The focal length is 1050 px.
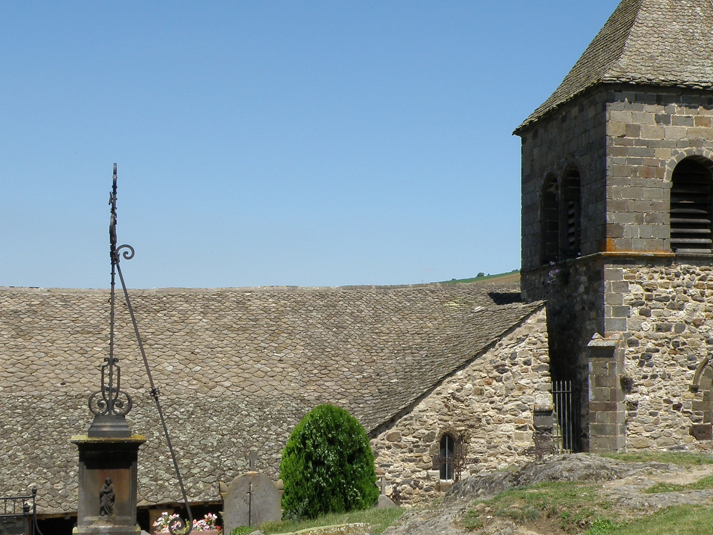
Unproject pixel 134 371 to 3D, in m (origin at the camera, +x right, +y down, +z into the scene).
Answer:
(-4.97, 2.34, 23.57)

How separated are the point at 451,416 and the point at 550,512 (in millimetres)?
6707

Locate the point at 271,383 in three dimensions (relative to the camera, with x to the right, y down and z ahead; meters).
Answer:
(-1.93, 2.62, 23.62)

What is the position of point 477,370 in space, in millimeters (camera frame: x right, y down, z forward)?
(2432, 2055, 20819)

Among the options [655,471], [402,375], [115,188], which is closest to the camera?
[655,471]

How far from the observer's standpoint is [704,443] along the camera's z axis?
66.3ft

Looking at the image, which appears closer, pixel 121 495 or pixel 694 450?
pixel 121 495

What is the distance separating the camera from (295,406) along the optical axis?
22.8m

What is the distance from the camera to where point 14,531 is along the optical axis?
1870 cm

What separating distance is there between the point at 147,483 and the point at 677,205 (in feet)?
38.8

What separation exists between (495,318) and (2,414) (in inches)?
417

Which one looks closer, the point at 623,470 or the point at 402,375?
the point at 623,470

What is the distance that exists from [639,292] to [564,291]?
88.0 inches

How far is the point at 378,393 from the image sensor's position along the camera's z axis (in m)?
22.7

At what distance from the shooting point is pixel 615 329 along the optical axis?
2014 centimetres

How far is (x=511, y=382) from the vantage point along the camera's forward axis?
827 inches

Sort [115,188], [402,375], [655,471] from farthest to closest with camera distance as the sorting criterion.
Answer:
1. [402,375]
2. [115,188]
3. [655,471]

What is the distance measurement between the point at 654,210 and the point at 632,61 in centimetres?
304

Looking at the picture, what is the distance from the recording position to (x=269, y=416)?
73.8ft

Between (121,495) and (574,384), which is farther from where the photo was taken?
(574,384)

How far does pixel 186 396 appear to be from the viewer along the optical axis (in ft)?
75.0

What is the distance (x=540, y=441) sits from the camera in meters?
20.6

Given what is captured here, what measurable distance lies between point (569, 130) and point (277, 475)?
9468 mm
